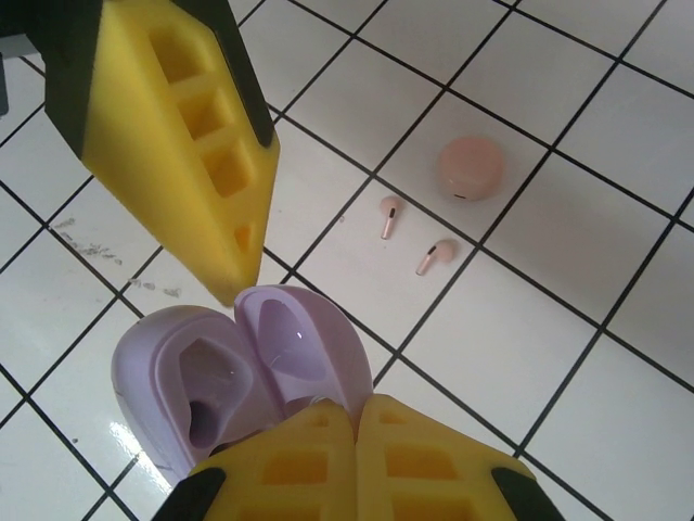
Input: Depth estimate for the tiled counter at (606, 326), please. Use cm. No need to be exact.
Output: 29 centimetres from the camera.
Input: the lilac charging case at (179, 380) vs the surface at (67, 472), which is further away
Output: The more distant is the surface at (67, 472).
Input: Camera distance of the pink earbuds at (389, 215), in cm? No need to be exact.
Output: About 32 centimetres from the camera.
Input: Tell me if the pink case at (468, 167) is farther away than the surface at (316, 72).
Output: No.
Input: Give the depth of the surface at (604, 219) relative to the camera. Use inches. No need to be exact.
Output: Roughly 12 inches from the viewpoint.
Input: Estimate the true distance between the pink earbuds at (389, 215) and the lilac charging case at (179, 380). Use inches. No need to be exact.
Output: Around 10 inches, point to point.
